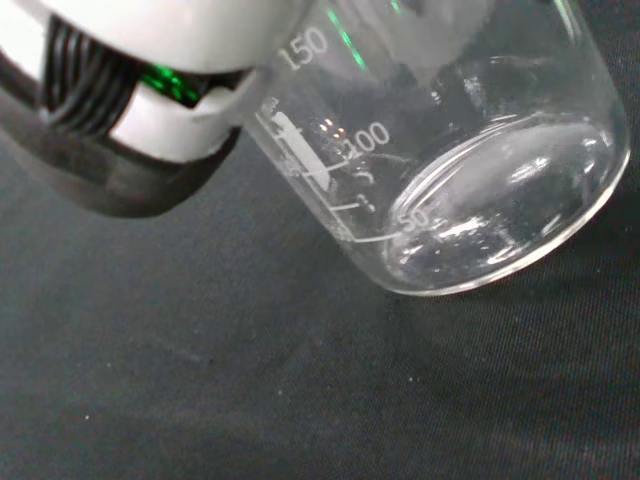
Of the cloth located at (251, 380) and the point at (2, 193), which one is farther from the camera?
point at (2, 193)

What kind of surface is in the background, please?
It is a dark, black fabric surface.

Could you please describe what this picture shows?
A clear glass beaker with white volume markings is tilted over a black fabric surface, beside a white and black robotic part with green lights showing inside.

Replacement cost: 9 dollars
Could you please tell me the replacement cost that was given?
9 dollars

Let me know the depth of the point at (50, 315). (in cm)
23.3

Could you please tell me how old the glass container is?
I'm sorry, but its age can't be told from the photo.

How much distance separates the camera from the point at (219, 440), in cm?
15.3

